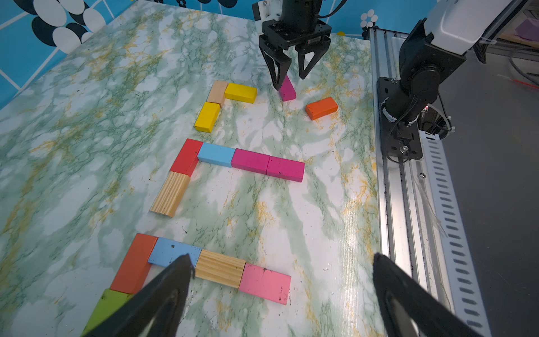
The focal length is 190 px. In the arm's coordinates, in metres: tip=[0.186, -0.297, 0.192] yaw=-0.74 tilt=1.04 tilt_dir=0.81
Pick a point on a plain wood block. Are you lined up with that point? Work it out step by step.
Plain wood block: at (219, 268)
Spot straight below the gripper: (273, 277)
Error right in the picture ≈ -0.067 m
Error up in the picture ≈ 0.009 m
Picture right, in the arm's axes = (cos(yaw), sin(yaw)) = (cos(-0.74), sin(-0.74)) = (0.738, -0.674)
Picture up, in the arm's axes = (-sin(yaw), cos(yaw)) = (0.674, 0.738)
Move = error right × picture right + error up × picture up = -0.067 × (0.738, -0.674) + 0.009 × (0.674, 0.738) = (-0.043, 0.052) m
New position = tip + move = (0.186, -0.297) + (-0.043, 0.052) = (0.143, -0.245) m
Length of the move = √((-0.043)² + 0.052²) = 0.067 m
Lined up (within 0.02 m)? 0.067 ≥ 0.02, so no
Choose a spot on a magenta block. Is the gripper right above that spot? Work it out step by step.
Magenta block: at (264, 283)
Spot straight below the gripper: (273, 277)
Error right in the picture ≈ -0.010 m
Error up in the picture ≈ -0.005 m
Picture right, in the arm's axes = (cos(yaw), sin(yaw)) = (cos(-0.74), sin(-0.74)) = (0.738, -0.674)
Picture up, in the arm's axes = (-sin(yaw), cos(yaw)) = (0.674, 0.738)
Move = error right × picture right + error up × picture up = -0.010 × (0.738, -0.674) + (-0.005) × (0.674, 0.738) = (-0.011, 0.003) m
New position = tip + move = (0.186, -0.297) + (-0.011, 0.003) = (0.175, -0.294) m
Length of the move = √((-0.011)² + 0.003²) = 0.011 m
Lined up (within 0.02 m)? 0.011 < 0.02, so yes
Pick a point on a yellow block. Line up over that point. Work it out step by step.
Yellow block: at (240, 93)
Spot straight below the gripper: (273, 277)
Error right in the picture ≈ -0.070 m
Error up in the picture ≈ 0.305 m
Picture right, in the arm's axes = (cos(yaw), sin(yaw)) = (cos(-0.74), sin(-0.74)) = (0.738, -0.674)
Picture up, in the arm's axes = (-sin(yaw), cos(yaw)) = (0.674, 0.738)
Move = error right × picture right + error up × picture up = -0.070 × (0.738, -0.674) + 0.305 × (0.674, 0.738) = (0.154, 0.272) m
New position = tip + move = (0.186, -0.297) + (0.154, 0.272) = (0.340, -0.025) m
Length of the move = √(0.154² + 0.272²) = 0.313 m
Lined up before the move (within 0.02 m)? 0.313 ≥ 0.02, so no
